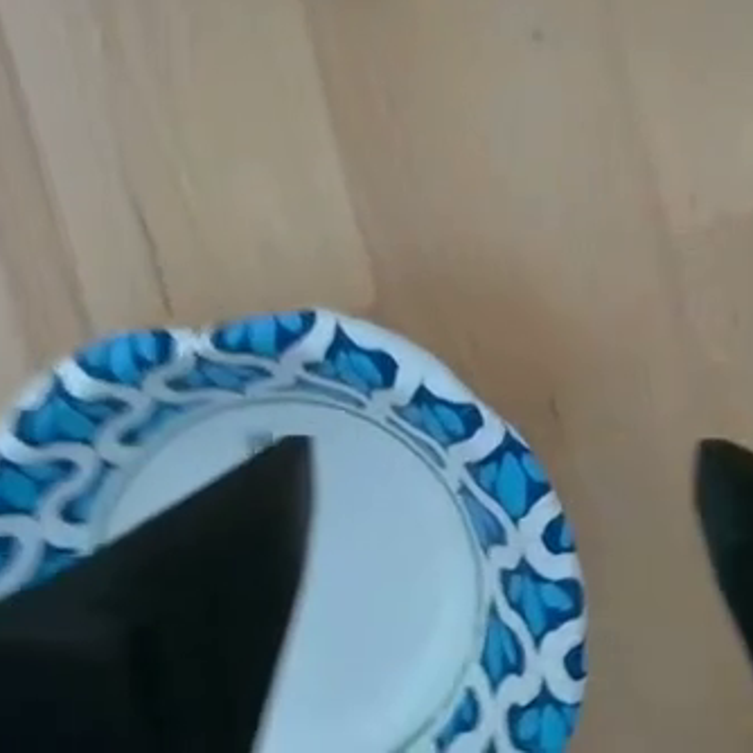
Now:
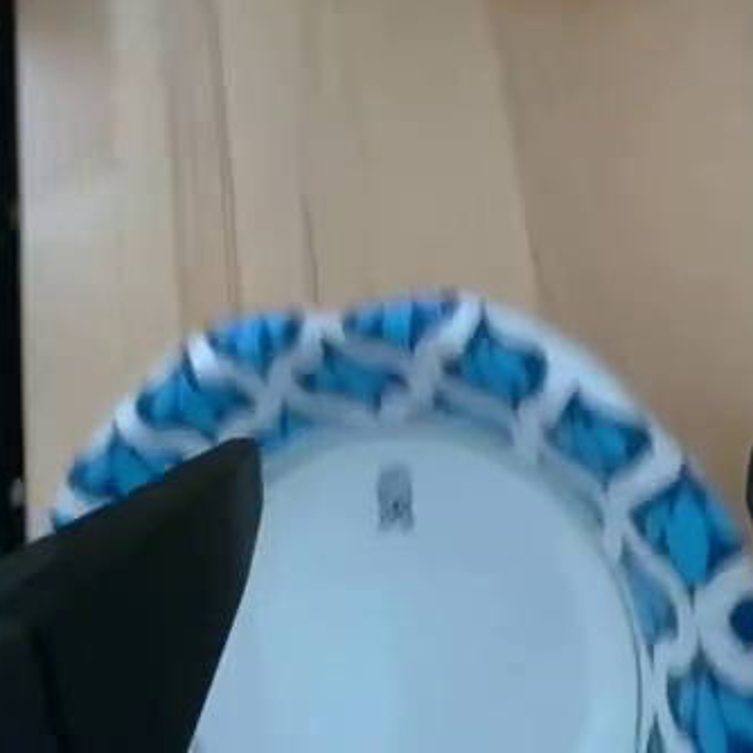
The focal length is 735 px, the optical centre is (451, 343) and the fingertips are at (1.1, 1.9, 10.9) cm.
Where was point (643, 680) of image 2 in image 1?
[482, 568]
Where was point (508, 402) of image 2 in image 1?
[363, 390]
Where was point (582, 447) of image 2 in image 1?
[427, 423]
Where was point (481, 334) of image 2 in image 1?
[337, 343]
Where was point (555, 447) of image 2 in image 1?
[403, 418]
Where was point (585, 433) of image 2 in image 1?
[429, 415]
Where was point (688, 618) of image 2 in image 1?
[514, 536]
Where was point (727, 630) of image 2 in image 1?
[540, 540]
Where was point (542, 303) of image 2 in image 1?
[376, 284]
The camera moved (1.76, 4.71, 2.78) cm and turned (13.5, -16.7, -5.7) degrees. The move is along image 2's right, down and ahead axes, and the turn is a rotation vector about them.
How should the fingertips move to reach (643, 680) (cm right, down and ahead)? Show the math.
Match in image 1: (482, 568)
Lens distortion: small
Corrected for the turn = (482, 568) rotated by (-13.5, 16.7, 5.7) degrees = (686, 811)
Disparity in y = 811 - 680 = 131 px
Pixels from centre = 811 - 343 = 468 px
Depth = (focal length × move down - pixels from centre × move ahead) / disparity = (735 × 4.71 - 468 × 2.78) / 131 = (3461.85 - 1301.04) / 131 = 2160.81 / 131 = 16.5 cm
Right of the camera = (x - centre x) × depth / focal length = (643 - 451) × 16.5 / 735 = 4.3 cm
Down from the camera = (y - centre y) × depth / focal length = (680 - 343) × 16.5 / 735 = 7.6 cm
From the fingertips = (right, down, depth) - fingertips = (4.3, 7.6, 16.5) - (1.1, 1.9, 10.9) = (3.2, 5.7, 5.6) cm
Would closing now pinch that exact spot? no
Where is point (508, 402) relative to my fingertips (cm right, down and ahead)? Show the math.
Match in image 1: (363, 390)
Lens distortion: small
Corrected for the turn = (363, 390) rotated by (-13.5, 16.7, 5.7) degrees = (567, 573)
Disparity in y = 573 - 402 = 171 px
Pixels from centre = 573 - 343 = 230 px
Depth = (focal length × move down - pixels from centre × move ahead) / disparity = (735 × 4.71 - 230 × 2.78) / 171 = (3461.85 - 639.4) / 171 = 2822.45 / 171 = 16.5 cm
Right of the camera = (x - centre x) × depth / focal length = (508 - 451) × 16.5 / 735 = 1.3 cm
Down from the camera = (y - centre y) × depth / focal length = (402 - 343) × 16.5 / 735 = 1.3 cm
From the fingertips = (right, down, depth) - fingertips = (1.3, 1.3, 16.5) - (1.1, 1.9, 10.9) = (0.2, -0.6, 5.6) cm
Would closing now pinch that exact spot? no
